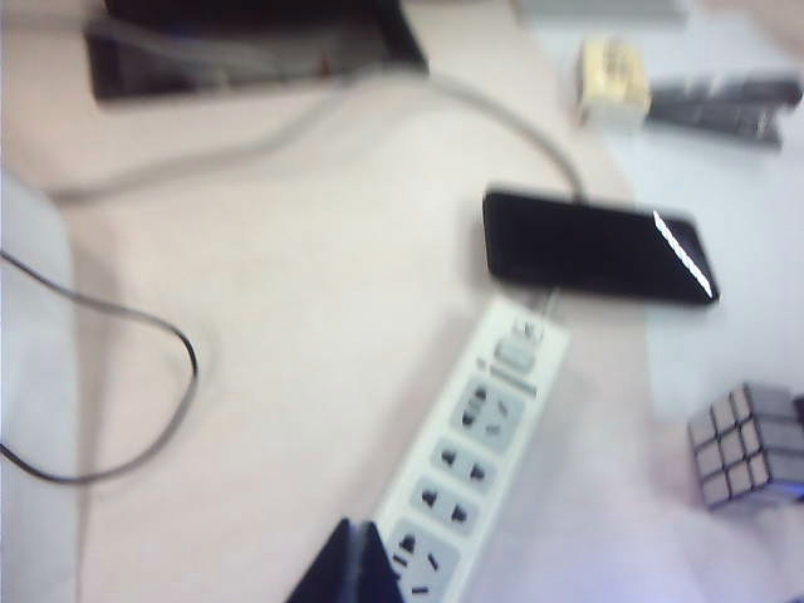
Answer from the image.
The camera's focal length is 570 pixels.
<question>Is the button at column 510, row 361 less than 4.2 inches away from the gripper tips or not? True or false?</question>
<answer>false</answer>
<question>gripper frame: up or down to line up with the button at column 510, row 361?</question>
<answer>Move down.</answer>
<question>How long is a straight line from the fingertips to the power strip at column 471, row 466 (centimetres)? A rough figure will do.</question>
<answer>My estimate: 21 centimetres.</answer>
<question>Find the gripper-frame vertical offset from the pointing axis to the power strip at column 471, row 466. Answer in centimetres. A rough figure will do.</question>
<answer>It's 14 centimetres down.</answer>
